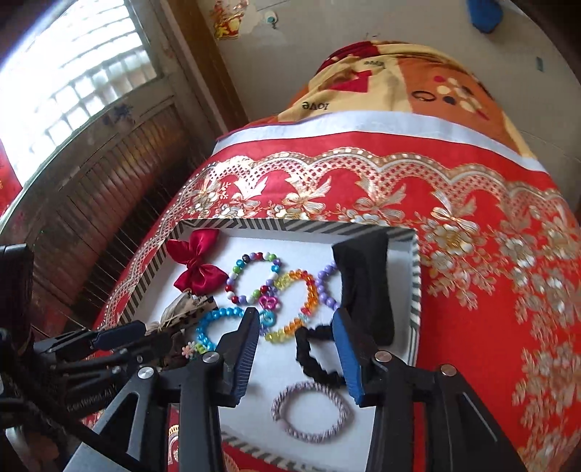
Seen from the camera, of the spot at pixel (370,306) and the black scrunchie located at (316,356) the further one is the black scrunchie located at (316,356).
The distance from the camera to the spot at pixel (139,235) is 50.0 centimetres.
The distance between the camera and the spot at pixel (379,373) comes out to 7.2 centimetres.
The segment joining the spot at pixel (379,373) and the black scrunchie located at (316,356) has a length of 12.2 centimetres.
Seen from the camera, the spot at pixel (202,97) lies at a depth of 55.4 centimetres.
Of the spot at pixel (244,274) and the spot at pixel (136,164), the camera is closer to the spot at pixel (244,274).
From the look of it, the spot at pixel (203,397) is 5.5 centimetres from the camera.
